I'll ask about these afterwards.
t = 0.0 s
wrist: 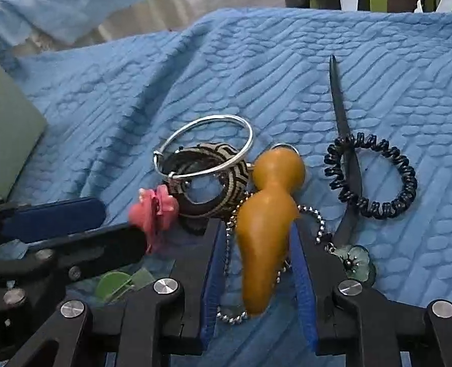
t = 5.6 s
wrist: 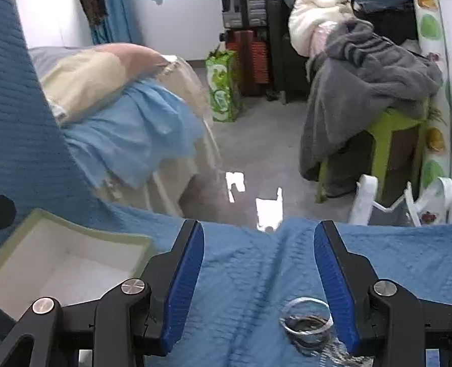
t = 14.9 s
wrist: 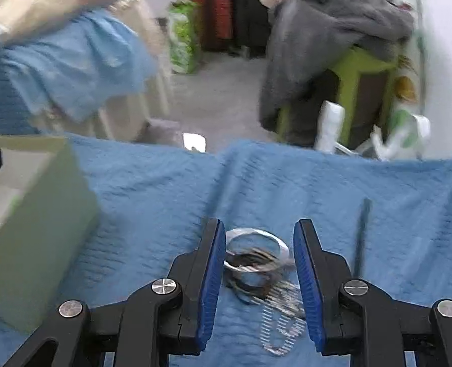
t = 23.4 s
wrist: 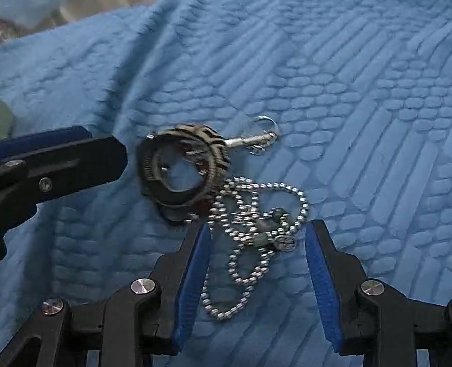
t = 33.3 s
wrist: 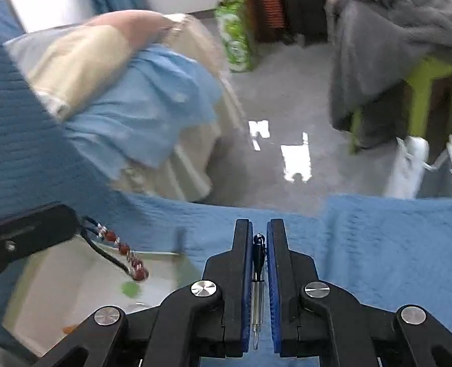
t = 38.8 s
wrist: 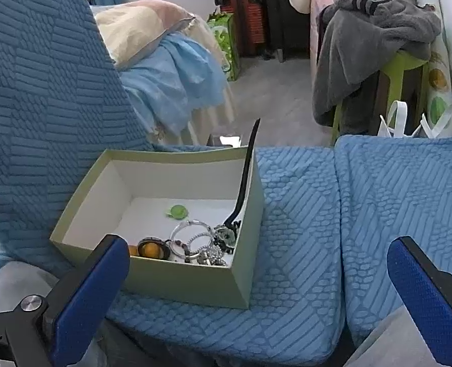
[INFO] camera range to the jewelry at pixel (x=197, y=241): 44 cm
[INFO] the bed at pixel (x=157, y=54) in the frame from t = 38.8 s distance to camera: 67 cm
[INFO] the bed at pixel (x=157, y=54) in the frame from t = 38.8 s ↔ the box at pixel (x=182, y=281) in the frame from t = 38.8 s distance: 54 cm
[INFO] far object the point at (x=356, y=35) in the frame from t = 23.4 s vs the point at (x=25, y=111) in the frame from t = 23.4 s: the point at (x=25, y=111) in the frame from t = 23.4 s
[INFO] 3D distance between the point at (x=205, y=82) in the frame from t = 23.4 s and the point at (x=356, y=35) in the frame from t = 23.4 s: 12 cm
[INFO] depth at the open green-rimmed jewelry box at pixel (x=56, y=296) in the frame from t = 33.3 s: 40 cm
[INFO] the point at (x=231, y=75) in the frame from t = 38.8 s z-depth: 160 cm
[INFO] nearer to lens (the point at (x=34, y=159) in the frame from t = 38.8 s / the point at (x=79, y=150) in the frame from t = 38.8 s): the point at (x=34, y=159) in the frame from t = 38.8 s
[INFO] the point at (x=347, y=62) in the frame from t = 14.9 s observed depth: 63 cm
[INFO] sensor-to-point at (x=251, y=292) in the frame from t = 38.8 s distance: 37 cm
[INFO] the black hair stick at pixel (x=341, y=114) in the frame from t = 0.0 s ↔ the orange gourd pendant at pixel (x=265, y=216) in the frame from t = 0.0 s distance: 9 cm
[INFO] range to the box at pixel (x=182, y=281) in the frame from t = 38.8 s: 32 cm
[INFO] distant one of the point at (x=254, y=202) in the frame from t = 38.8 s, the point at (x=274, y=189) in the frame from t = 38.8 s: the point at (x=274, y=189) in the frame from t = 38.8 s
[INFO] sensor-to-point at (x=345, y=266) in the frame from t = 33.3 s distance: 36 cm
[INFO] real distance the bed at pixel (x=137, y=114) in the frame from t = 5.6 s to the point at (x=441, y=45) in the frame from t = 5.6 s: 93 cm
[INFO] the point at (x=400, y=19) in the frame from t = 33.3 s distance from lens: 52 cm
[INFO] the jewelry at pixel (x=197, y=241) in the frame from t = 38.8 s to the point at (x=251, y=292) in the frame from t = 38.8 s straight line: 11 cm
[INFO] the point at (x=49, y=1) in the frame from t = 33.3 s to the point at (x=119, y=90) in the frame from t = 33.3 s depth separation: 112 cm
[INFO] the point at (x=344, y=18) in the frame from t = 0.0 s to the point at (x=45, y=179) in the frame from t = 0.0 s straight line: 30 cm
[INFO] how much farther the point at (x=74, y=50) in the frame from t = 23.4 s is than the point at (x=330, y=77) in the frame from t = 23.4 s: 7 cm
